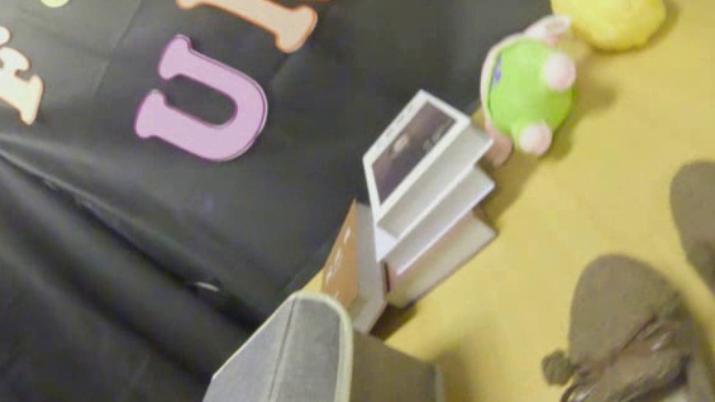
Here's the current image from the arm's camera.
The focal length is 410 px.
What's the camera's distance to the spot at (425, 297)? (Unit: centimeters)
48.5 cm.
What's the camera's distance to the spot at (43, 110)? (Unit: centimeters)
89.3 cm.
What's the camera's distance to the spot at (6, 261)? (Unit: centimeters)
74.5 cm.
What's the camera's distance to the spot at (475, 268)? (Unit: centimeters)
44.7 cm.
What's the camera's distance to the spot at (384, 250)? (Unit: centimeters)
49.2 cm.
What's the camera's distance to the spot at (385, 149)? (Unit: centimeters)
64.1 cm.
